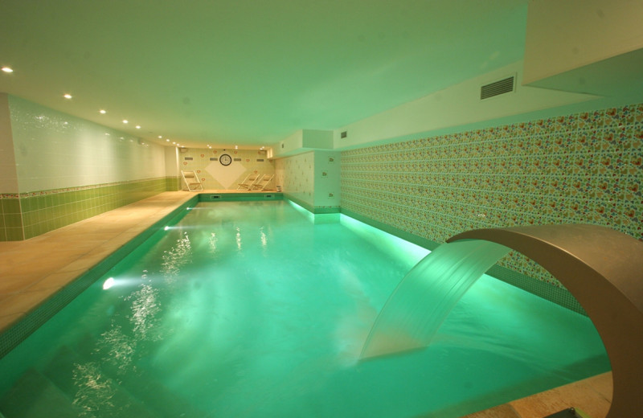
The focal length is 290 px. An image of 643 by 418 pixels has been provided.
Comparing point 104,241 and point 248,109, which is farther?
point 248,109

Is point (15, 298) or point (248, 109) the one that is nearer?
point (15, 298)

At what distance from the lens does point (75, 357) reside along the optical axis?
88.2 inches

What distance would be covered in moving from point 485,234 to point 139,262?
184 inches

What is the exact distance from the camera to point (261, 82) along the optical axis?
372 centimetres

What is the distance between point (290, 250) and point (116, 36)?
3.67 meters

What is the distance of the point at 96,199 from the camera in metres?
6.61

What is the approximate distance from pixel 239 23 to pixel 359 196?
557cm

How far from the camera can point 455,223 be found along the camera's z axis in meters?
4.26

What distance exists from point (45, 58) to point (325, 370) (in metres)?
3.89

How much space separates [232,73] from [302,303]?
275 centimetres

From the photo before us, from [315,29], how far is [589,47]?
1.82m

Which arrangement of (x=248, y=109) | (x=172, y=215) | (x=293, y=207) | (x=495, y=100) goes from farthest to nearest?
(x=293, y=207) > (x=172, y=215) > (x=248, y=109) > (x=495, y=100)

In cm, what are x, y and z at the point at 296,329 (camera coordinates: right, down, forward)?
(-23, 112, 269)

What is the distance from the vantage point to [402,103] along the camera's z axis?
479 centimetres

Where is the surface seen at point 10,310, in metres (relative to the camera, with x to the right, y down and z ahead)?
(-2.46, 0.80, 2.30)

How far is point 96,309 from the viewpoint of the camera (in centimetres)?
300

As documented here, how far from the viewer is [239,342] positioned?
2486 mm

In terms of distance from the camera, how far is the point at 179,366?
2.15 m

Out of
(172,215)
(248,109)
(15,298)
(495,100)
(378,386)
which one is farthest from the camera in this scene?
(172,215)

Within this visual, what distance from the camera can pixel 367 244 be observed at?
570cm

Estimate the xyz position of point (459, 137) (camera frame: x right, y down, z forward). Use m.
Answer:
(1.99, -1.03, 4.20)

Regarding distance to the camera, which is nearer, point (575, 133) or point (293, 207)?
point (575, 133)
